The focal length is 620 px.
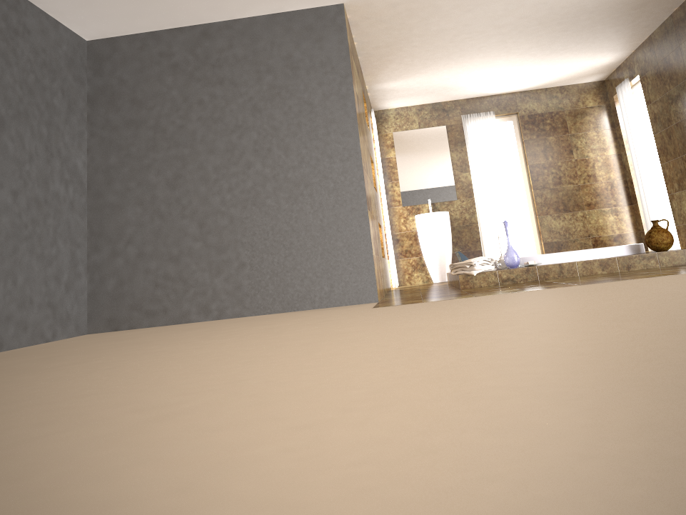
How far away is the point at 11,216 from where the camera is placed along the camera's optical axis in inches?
166

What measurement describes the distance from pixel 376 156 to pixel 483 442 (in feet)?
25.9

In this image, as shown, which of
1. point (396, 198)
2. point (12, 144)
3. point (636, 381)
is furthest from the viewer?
point (396, 198)

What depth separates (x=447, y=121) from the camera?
8.68m

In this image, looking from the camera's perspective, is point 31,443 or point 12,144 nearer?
point 31,443

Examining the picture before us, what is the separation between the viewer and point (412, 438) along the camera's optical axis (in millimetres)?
929

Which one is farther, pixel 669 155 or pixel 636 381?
pixel 669 155

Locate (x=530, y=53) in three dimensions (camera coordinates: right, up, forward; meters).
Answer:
(2.21, 2.35, 6.91)

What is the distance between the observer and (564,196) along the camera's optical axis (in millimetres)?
8489

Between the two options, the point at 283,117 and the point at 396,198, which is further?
the point at 396,198

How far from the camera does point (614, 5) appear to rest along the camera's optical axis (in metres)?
5.67

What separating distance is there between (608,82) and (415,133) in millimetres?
2796

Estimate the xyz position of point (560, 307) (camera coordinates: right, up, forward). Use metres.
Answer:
(0.90, -0.20, 2.67)

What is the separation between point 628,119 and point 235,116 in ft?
17.6

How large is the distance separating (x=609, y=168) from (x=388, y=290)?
386cm

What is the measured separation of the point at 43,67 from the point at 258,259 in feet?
7.35

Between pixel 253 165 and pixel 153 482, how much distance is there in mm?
4345

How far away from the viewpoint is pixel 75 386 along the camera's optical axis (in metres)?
1.96

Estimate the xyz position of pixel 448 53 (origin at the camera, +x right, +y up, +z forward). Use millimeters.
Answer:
(1191, 2244, 6615)

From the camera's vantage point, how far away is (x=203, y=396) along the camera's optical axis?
59.0 inches

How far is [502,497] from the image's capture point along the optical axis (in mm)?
673

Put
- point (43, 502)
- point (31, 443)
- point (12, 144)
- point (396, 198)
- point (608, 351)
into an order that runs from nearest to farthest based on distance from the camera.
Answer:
point (43, 502), point (31, 443), point (608, 351), point (12, 144), point (396, 198)

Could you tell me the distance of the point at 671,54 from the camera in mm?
6284
